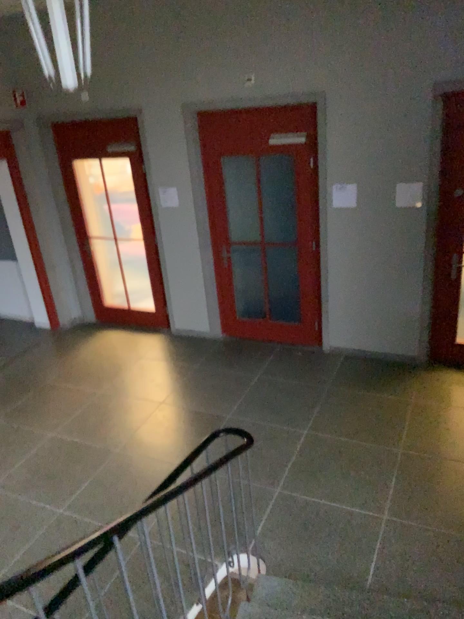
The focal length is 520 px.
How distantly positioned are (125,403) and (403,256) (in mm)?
2861

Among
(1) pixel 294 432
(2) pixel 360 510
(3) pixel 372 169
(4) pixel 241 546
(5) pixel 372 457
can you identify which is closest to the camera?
(4) pixel 241 546

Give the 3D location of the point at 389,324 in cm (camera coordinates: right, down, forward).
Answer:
(150, 20, 491)

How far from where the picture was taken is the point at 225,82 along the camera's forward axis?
4656mm

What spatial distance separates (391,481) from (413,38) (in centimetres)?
328

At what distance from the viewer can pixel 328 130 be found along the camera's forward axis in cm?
444

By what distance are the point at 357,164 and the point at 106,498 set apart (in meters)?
3.35

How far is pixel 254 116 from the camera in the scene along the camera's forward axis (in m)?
4.73

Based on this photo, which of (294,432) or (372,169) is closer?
(294,432)

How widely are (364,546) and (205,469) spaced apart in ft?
4.94

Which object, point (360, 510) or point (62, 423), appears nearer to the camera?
point (360, 510)

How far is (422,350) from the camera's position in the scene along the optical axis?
4848mm

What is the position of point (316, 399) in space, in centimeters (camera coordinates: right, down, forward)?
(75, 84, 454)

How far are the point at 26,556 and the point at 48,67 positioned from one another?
9.56 ft

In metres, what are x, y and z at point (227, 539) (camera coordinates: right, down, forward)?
(-0.02, 1.36, 2.98)

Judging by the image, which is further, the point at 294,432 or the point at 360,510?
the point at 294,432

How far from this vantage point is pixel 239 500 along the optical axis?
310cm

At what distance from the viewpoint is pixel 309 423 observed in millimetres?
4234

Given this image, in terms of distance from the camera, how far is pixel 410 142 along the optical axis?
4227 millimetres

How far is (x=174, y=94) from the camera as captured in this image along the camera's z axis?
493 centimetres

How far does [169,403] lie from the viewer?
4723mm

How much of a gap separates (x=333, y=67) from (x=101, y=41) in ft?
7.22

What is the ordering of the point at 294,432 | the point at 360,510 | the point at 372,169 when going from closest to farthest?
1. the point at 360,510
2. the point at 294,432
3. the point at 372,169
